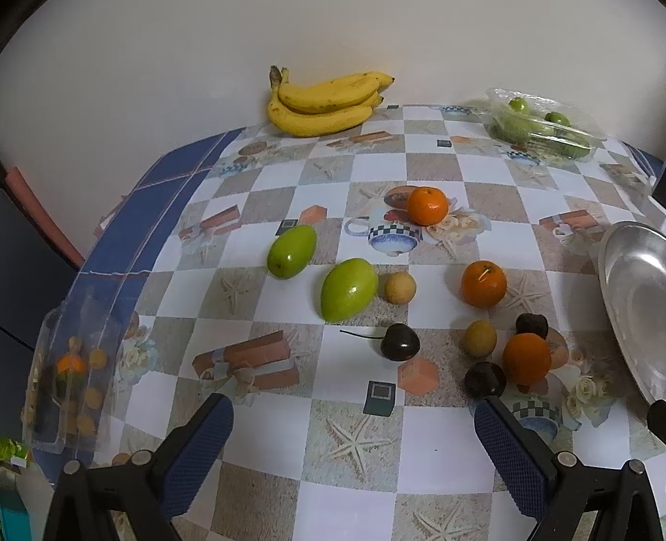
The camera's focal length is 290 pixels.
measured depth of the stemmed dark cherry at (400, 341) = 19 centimeters
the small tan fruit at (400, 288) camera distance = 21 centimeters
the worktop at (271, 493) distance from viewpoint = 15 centimeters
